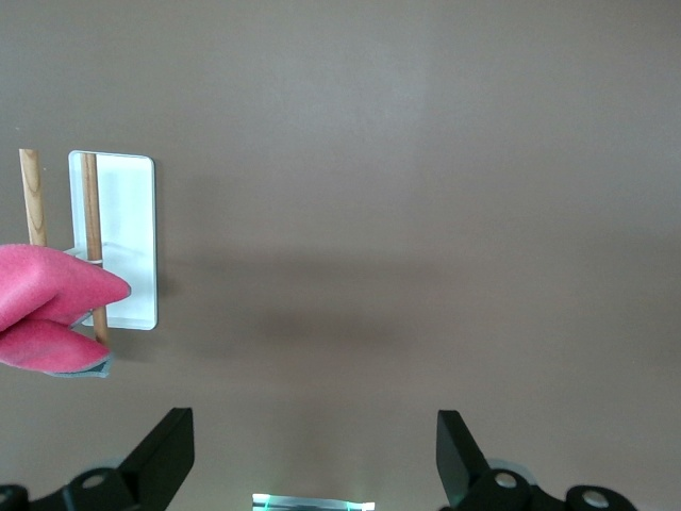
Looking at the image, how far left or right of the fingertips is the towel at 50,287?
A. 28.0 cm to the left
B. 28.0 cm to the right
A

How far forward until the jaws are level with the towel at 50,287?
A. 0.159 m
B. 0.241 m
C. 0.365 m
B

